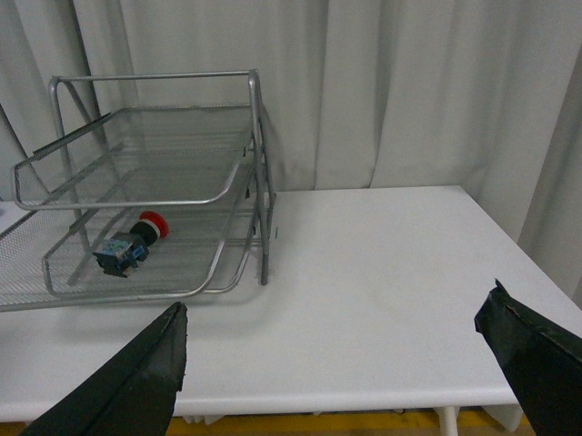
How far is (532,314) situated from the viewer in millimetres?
85

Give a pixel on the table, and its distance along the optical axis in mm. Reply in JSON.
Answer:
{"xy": [382, 272], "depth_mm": 528}

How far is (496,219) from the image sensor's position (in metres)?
0.709

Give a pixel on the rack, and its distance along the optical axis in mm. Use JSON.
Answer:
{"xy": [259, 163], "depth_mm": 490}

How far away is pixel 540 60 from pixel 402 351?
0.517 meters

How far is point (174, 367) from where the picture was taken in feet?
0.292

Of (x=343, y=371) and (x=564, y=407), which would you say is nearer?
(x=564, y=407)

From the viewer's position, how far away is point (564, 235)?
692 millimetres

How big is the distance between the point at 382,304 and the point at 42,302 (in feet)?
1.291

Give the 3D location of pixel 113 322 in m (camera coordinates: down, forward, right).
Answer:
(0.129, 0.461, -0.229)

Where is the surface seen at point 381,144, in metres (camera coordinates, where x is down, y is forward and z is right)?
(-0.149, 0.695, 0.173)

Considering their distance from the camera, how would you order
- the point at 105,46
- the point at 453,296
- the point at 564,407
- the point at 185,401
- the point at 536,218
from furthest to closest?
the point at 536,218, the point at 105,46, the point at 453,296, the point at 185,401, the point at 564,407

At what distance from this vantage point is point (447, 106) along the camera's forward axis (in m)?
0.648

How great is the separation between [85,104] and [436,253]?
652 mm

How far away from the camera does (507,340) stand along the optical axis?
90 mm

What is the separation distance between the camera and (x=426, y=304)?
470 millimetres

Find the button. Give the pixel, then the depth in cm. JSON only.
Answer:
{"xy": [130, 242], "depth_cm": 51.8}

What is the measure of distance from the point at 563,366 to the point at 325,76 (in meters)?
0.620

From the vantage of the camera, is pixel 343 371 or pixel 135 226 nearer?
pixel 343 371

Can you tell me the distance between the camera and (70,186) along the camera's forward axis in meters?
0.489
